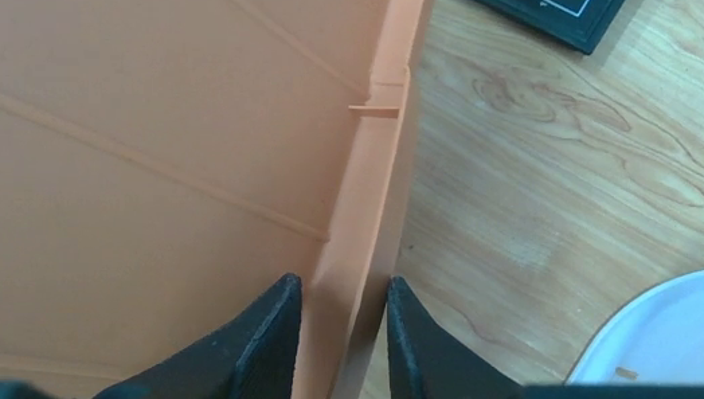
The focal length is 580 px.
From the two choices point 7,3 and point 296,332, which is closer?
point 7,3

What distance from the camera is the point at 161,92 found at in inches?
4.95

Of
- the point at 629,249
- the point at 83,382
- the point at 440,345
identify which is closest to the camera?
the point at 440,345

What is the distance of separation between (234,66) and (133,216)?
42 millimetres

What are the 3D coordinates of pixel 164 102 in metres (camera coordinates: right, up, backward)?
(-0.041, 0.021, -0.126)

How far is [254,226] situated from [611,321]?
0.655ft

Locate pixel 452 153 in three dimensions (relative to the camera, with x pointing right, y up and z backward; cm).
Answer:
(5.2, 2.4, -30.0)

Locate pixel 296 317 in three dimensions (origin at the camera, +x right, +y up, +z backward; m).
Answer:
(-0.013, -0.028, -0.137)

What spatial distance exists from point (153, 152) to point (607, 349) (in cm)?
23.0

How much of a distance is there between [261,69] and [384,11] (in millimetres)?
48

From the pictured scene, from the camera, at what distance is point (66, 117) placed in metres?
0.112

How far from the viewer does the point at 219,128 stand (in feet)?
0.448

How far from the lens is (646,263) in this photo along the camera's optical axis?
27.5 centimetres

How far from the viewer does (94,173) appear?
0.385ft

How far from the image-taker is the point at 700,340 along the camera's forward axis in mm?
250

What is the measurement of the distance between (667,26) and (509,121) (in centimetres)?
9.6

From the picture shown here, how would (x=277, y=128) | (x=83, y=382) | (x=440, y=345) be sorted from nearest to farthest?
(x=440, y=345)
(x=83, y=382)
(x=277, y=128)

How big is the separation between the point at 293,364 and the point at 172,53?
78 mm

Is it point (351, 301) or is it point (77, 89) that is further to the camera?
point (351, 301)

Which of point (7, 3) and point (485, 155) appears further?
point (485, 155)

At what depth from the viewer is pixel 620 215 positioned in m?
0.281

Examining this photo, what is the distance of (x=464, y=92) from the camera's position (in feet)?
1.004

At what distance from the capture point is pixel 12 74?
105 mm
